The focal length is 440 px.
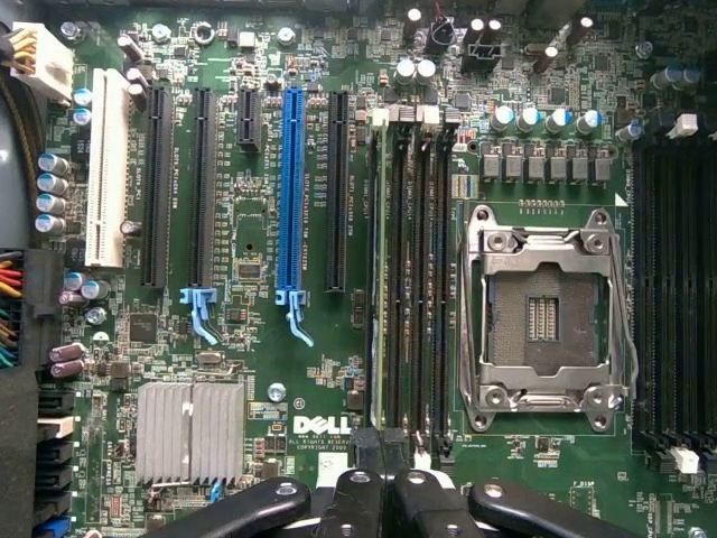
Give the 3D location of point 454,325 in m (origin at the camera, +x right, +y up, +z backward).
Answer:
(0.044, -0.024, -0.202)

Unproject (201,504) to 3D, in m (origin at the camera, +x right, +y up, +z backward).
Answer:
(-0.071, -0.105, -0.198)

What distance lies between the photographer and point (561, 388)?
19.8 cm

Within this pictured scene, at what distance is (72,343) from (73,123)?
10.1 cm

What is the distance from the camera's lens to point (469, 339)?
0.200 m

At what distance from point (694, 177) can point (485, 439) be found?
0.158m

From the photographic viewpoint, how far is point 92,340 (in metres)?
0.199

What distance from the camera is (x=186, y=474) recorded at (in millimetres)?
191

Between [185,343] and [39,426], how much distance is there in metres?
0.069

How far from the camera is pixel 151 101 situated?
19.4 cm

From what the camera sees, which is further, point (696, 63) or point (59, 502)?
point (696, 63)

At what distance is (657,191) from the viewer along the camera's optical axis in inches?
8.12

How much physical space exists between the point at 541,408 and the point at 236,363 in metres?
0.139

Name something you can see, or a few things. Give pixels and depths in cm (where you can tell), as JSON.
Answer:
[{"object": "silver heat sink", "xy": [189, 432], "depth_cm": 19.2}, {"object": "ram", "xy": [379, 280]}]

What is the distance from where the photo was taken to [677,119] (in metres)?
0.195

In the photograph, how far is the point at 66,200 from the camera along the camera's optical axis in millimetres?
201
